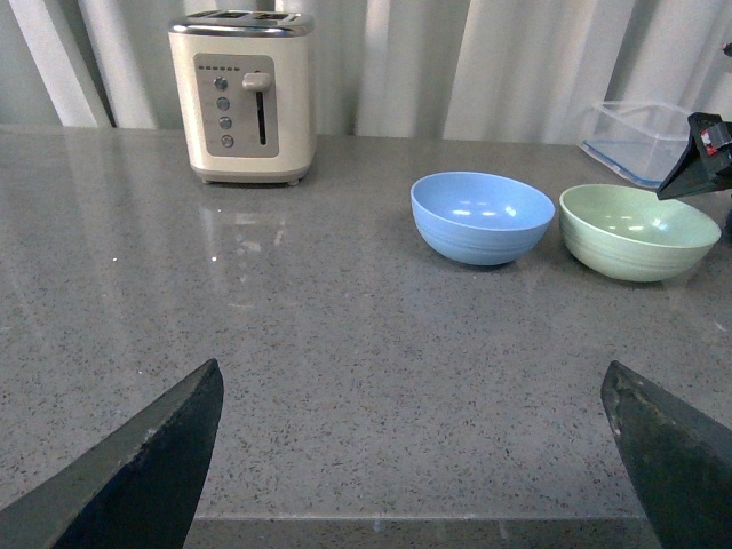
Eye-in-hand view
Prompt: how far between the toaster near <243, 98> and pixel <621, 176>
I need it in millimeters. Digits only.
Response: 544

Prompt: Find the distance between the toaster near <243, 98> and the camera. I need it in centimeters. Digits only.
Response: 49.4

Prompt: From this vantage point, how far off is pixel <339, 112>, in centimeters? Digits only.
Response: 78.2

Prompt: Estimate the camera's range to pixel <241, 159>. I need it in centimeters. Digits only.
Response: 53.3

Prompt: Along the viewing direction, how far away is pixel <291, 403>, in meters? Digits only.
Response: 0.281

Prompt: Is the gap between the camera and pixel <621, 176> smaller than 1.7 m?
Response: Yes.

